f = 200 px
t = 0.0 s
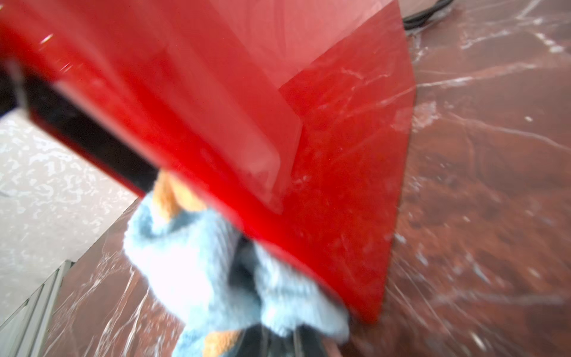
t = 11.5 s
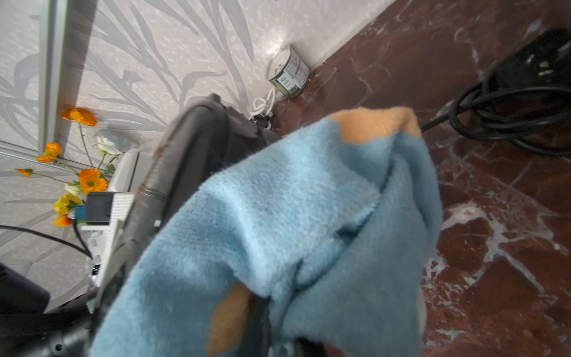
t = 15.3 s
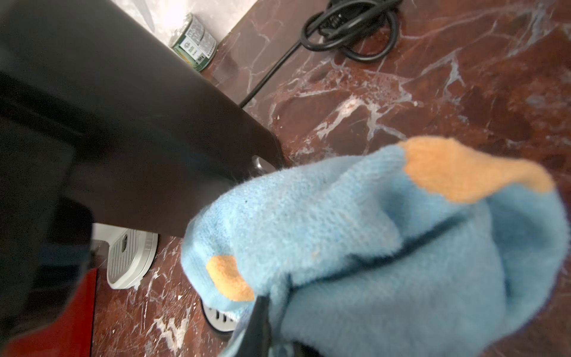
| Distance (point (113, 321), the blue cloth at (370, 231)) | 44.7cm. |
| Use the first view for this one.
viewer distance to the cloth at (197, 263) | 6.0cm. |
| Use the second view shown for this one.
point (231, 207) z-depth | 6.8cm. |
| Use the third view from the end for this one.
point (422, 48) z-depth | 20.2cm. |
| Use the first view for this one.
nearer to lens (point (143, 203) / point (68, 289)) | Point (143, 203). |
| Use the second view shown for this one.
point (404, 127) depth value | 7.7cm. |
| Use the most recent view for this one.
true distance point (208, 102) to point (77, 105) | 7.6cm. |
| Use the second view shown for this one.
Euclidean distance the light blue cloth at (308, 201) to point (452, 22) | 34.6cm. |
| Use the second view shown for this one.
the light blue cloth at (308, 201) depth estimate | 6.4cm. |
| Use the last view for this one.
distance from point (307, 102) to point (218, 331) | 23.2cm. |
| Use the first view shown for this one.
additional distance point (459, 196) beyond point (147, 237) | 4.6cm. |
